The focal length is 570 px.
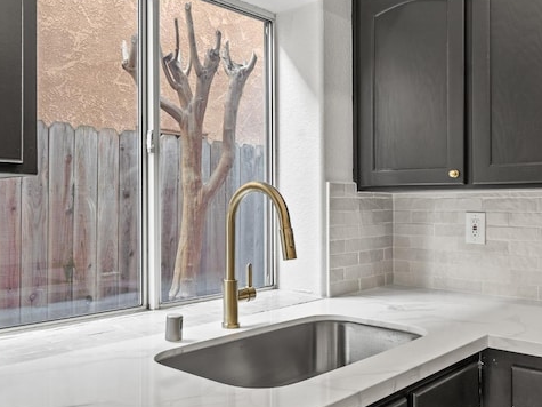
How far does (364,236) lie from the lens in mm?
2447

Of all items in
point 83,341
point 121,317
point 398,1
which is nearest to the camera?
point 83,341

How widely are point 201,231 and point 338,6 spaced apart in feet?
3.49

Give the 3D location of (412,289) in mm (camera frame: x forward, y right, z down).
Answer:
(2450, 602, 367)

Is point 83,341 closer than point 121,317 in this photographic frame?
Yes

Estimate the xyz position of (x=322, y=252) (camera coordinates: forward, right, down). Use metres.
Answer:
(2.27, 0.20, 0.19)

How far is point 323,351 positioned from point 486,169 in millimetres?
843

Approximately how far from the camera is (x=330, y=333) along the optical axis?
1927 mm

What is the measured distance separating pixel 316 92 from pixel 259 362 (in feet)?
3.58

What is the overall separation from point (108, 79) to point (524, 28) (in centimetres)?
138

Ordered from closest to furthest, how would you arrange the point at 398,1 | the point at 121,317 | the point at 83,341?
the point at 83,341 → the point at 121,317 → the point at 398,1

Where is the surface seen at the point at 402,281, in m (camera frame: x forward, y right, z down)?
(2.58, 0.59, 0.35)

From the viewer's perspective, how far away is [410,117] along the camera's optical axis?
7.21 feet

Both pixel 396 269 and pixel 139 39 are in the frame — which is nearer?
pixel 139 39

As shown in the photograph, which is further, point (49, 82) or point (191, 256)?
point (191, 256)

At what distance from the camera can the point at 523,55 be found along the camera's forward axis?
193cm

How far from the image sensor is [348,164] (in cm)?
236

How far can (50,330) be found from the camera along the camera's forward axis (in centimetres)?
164

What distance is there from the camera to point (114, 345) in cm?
149

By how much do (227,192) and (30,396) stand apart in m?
1.20

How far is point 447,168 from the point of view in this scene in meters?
2.10

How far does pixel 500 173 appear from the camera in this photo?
1974 mm

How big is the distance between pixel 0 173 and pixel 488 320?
1.51 metres
